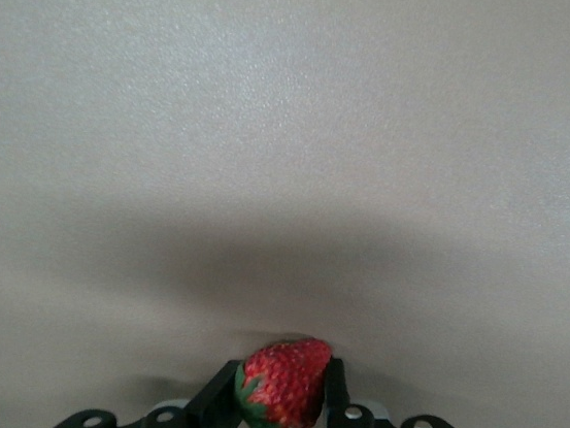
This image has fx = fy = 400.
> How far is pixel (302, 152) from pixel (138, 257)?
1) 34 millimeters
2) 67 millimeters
2)
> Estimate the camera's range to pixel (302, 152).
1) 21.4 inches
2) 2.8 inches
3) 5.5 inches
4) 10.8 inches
3)
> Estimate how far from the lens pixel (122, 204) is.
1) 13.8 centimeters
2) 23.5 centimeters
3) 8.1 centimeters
1)
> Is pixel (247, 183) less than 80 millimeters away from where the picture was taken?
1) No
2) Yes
1)
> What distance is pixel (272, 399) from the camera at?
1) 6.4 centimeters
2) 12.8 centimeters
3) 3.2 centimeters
2)
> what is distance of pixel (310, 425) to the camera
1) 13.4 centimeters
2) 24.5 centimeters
1)
